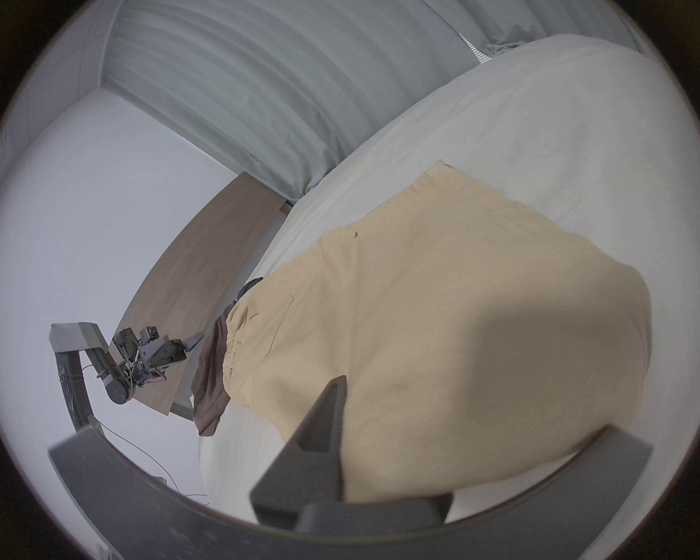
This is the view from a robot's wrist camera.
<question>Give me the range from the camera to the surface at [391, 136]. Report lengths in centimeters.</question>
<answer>Roughly 51.6 cm from the viewpoint.</answer>
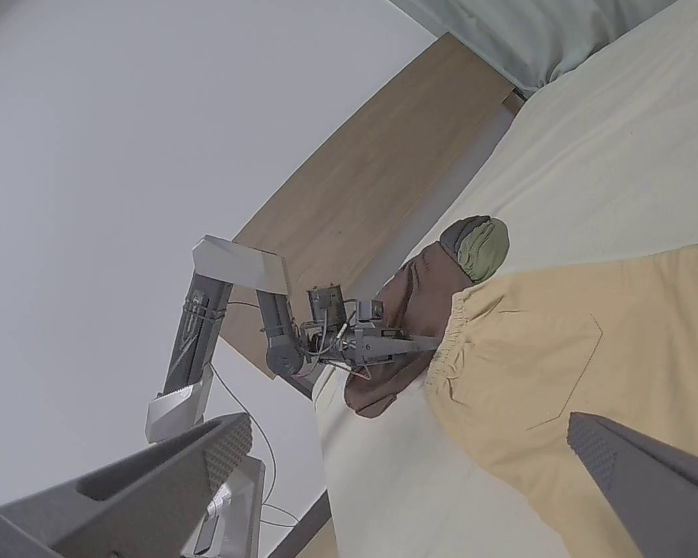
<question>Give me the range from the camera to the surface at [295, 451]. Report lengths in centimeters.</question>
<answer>Roughly 114.6 cm from the viewpoint.</answer>
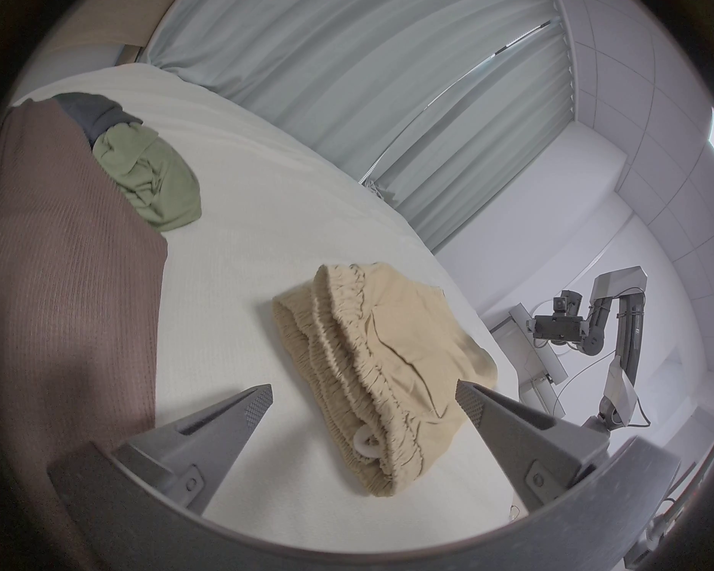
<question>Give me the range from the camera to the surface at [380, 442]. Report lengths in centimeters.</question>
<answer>Roughly 9.4 cm from the viewpoint.</answer>
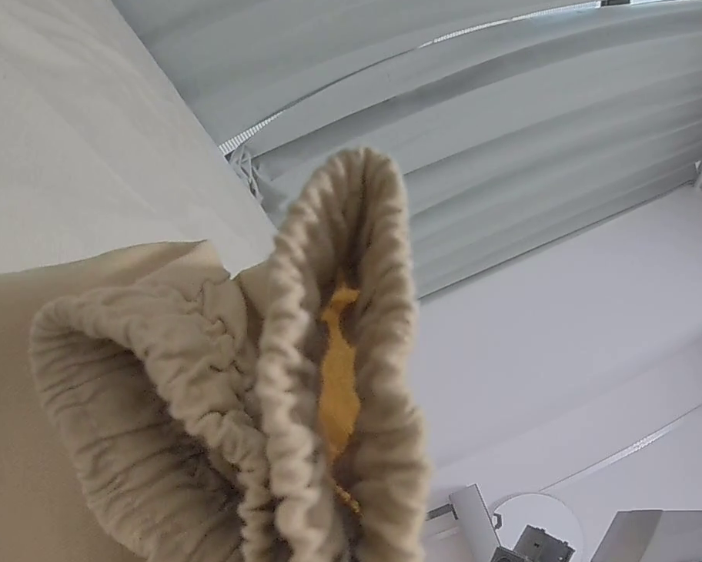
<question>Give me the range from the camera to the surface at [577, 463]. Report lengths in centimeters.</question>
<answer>Roughly 224.7 cm from the viewpoint.</answer>
